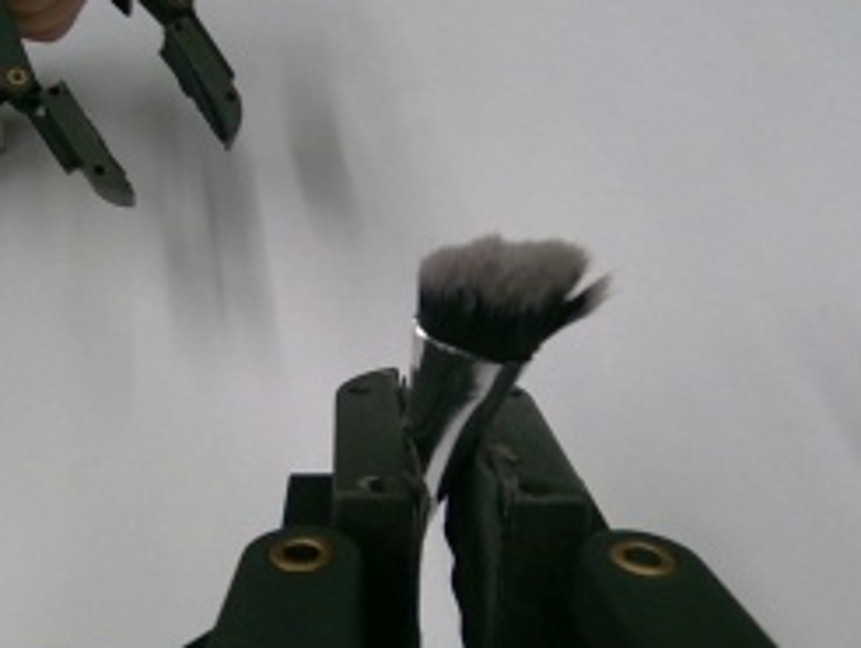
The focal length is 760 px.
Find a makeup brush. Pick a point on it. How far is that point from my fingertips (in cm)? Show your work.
Where the fingertips would meet: at (408, 433), depth ≈ 11.2 cm
Makeup brush: at (502, 295), depth ≈ 6.8 cm
Forward = object depth − fingertip depth = 6.8 − 11.2 = -4.4 cm
Right of the fingertips ≈ 0.5 cm
Down from the fingertips ≈ -1.6 cm
Distance = √(forward² + right² + down²) = √((-4.4)² + 0.5² + (-1.6)²) = 4.7 cm
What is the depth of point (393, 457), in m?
0.09
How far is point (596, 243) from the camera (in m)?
0.28
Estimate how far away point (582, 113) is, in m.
0.31
